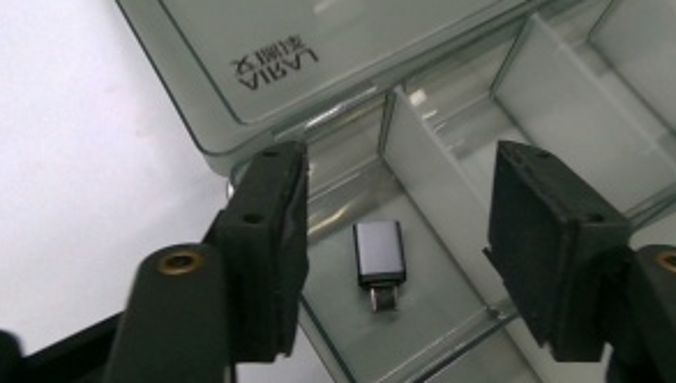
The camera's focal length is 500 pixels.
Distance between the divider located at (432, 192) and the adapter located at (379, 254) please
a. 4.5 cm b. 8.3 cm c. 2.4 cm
c
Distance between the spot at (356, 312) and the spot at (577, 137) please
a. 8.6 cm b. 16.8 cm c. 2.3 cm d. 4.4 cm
a
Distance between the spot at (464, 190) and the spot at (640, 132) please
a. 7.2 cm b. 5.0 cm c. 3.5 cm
b
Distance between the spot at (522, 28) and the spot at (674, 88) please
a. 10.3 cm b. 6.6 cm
b
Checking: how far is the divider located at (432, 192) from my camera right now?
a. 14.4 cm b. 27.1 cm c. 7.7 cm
a
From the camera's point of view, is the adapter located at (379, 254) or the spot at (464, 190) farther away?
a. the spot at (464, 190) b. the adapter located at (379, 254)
b
